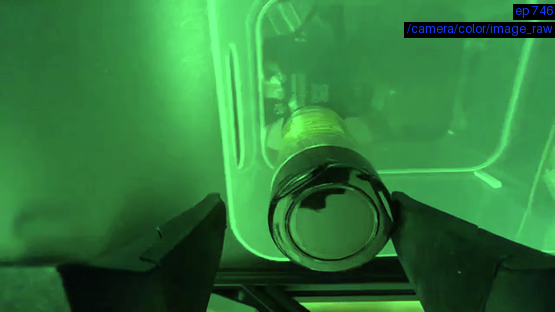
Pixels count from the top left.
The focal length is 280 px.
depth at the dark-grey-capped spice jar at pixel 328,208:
9cm
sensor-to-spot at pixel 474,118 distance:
19cm
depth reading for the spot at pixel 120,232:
23cm
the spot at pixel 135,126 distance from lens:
20cm
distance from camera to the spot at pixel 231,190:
22cm
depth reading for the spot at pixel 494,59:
18cm
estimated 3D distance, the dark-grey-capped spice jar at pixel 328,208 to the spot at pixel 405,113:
13cm
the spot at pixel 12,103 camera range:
19cm
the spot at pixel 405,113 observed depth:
19cm
